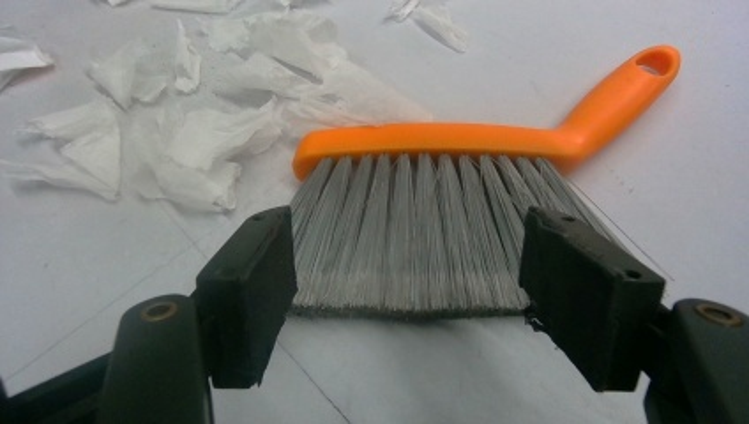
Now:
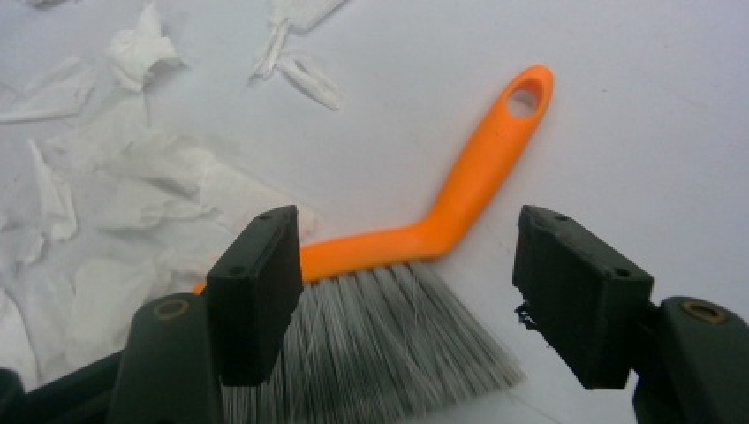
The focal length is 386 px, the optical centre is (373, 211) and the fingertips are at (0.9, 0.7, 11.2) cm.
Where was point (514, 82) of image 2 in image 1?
[644, 51]
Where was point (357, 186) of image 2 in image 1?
[477, 107]
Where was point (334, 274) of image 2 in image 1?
[458, 151]
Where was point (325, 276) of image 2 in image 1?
[449, 151]
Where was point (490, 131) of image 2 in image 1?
[621, 77]
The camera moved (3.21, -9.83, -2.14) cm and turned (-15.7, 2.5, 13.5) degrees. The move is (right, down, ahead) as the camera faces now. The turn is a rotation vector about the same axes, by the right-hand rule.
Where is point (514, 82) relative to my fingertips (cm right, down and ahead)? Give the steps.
Match in image 1: (644, 51)
Lens distortion: small
Corrected for the turn = (644, 51) rotated by (15.7, -2.5, -13.5) degrees = (605, -157)
Parallax in y = -157 - 82 = -239 px
Pixels from centre = -157 - 211 = -368 px
Depth = (focal length * move down - pixels from centre * move ahead) / parallax = (386 * (-9.83) - (-368) * (-2.14)) / (-239) = (-3794.38 - 787.52) / (-239) = -4581.9 / (-239) = 19.2 cm
Right of the camera = (x - centre x) * depth / focal length = (514 - 373) * 19.2 / 386 = 7.0 cm
Down from the camera = (y - centre y) * depth / focal length = (82 - 211) * 19.2 / 386 = -6.4 cm
From the fingertips = (right, down, depth) - fingertips = (7.0, -6.4, 19.2) - (0.9, 0.7, 11.2) = (6.1, -7.1, 8.0) cm
If I closed now, would that point be between the fingertips? no
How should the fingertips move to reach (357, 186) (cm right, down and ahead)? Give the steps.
Match in image 1: (477, 107)
Lens distortion: small
Corrected for the turn = (477, 107) rotated by (15.7, -2.5, -13.5) degrees = (428, -40)
Parallax in y = -40 - 186 = -226 px
Pixels from centre = -40 - 211 = -251 px
Depth = (focal length * move down - pixels from centre * move ahead) / parallax = (386 * (-9.83) - (-251) * (-2.14)) / (-226) = (-3794.38 - 537.14) / (-226) = -4331.52 / (-226) = 19.2 cm
Right of the camera = (x - centre x) * depth / focal length = (357 - 373) * 19.2 / 386 = -0.8 cm
Down from the camera = (y - centre y) * depth / focal length = (186 - 211) * 19.2 / 386 = -1.2 cm
From the fingertips = (right, down, depth) - fingertips = (-0.8, -1.2, 19.2) - (0.9, 0.7, 11.2) = (-1.7, -1.9, 8.0) cm
If I closed now, would that point be between the fingertips? no
